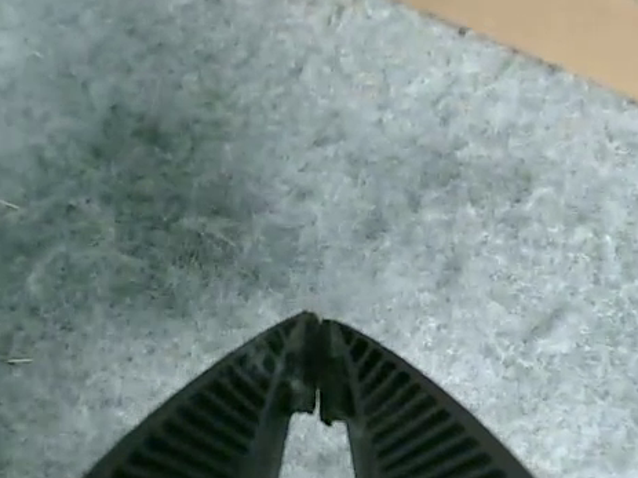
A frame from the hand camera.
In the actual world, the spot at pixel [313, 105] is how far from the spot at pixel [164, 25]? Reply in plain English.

About 0.060 m, straight-line.

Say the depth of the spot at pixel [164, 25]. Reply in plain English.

About 0.222 m.

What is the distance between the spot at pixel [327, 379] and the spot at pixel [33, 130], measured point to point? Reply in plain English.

Looks like 0.149 m.

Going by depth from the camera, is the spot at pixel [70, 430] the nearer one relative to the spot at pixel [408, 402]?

no

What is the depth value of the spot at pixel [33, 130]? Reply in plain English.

Around 0.210 m.

